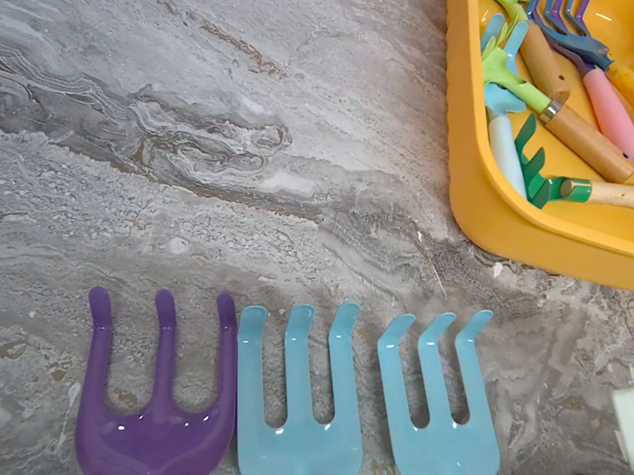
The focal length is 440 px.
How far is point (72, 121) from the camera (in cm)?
26.5
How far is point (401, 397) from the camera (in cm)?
24.8
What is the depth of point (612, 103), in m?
0.390
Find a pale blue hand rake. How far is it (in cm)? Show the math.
Location: (299, 459)
Edge pixels: (239, 468), (360, 465)
Span in pixels = sqrt((360 - 239)^2 + (468 - 465)^2) = 121 px
Actual span: about 6.1 cm
Distance = focal length * actual span / span in pixels = 440 * 6.1 / 121 = 22.2 cm
